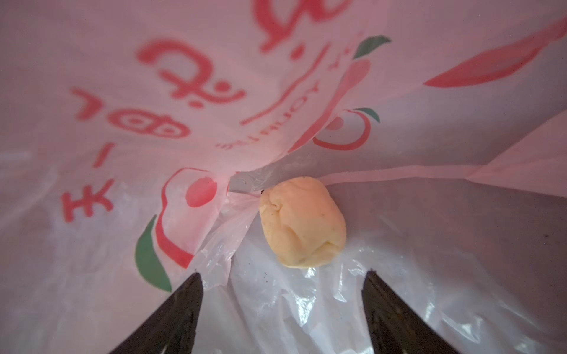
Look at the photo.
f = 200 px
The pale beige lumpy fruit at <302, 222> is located 7 cm from the end effector's fingertips.
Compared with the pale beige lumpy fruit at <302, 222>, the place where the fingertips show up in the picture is lower.
